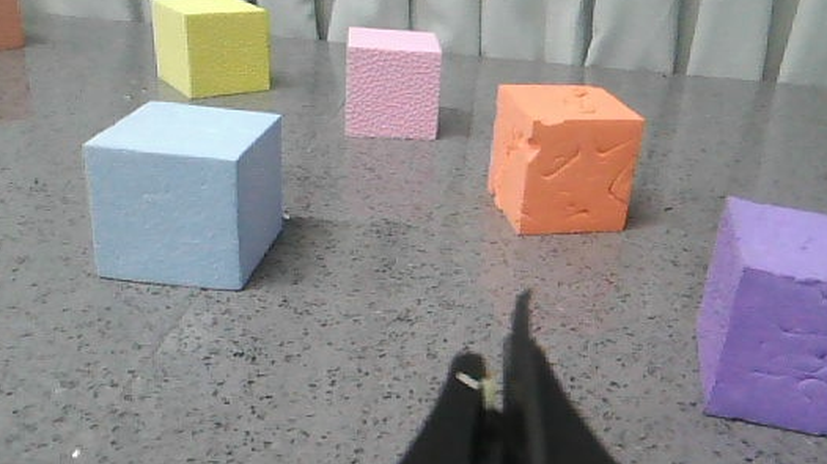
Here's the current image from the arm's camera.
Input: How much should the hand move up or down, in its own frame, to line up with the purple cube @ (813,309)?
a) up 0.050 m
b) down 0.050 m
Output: b) down 0.050 m
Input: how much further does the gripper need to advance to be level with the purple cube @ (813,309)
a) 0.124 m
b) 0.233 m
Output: a) 0.124 m
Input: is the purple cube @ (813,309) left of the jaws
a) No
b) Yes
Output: a) No
